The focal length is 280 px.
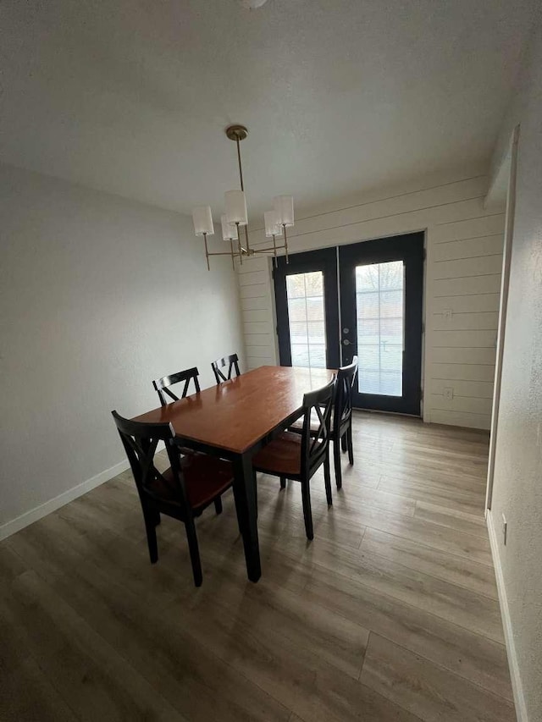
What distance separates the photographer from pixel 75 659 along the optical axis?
1.26 m

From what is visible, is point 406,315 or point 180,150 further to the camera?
point 406,315

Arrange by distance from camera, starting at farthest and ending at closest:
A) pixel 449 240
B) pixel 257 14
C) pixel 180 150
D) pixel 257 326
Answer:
1. pixel 257 326
2. pixel 449 240
3. pixel 180 150
4. pixel 257 14

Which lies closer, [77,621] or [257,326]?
[77,621]

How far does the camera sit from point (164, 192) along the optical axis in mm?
2688

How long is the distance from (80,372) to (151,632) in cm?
194

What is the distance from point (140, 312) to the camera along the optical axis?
2.88 meters

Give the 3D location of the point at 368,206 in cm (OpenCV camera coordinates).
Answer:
(106, -168, 306)

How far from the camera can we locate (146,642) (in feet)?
4.25

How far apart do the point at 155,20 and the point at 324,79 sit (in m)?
0.82

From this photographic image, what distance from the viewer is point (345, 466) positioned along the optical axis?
8.21 feet

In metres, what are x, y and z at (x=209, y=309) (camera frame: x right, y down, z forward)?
(-0.81, -0.68, 3.71)

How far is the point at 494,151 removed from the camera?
7.19ft

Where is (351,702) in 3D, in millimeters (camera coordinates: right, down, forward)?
(301, 1272, 1047)

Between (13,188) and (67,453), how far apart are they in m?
2.04

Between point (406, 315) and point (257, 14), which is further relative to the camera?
point (406, 315)

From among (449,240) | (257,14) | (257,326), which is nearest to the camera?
(257,14)

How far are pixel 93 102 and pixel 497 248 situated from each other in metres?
3.22

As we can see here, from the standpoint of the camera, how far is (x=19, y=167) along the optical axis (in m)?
2.03

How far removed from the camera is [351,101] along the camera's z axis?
164cm

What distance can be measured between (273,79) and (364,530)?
2.62 metres

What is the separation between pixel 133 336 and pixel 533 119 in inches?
121

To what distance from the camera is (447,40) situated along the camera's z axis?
1.27 metres
